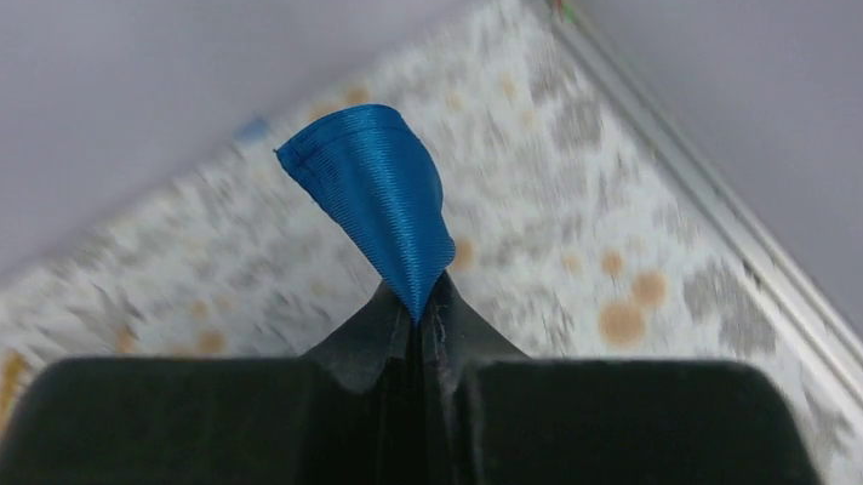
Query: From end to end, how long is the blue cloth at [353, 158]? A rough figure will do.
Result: Roughly 5 cm
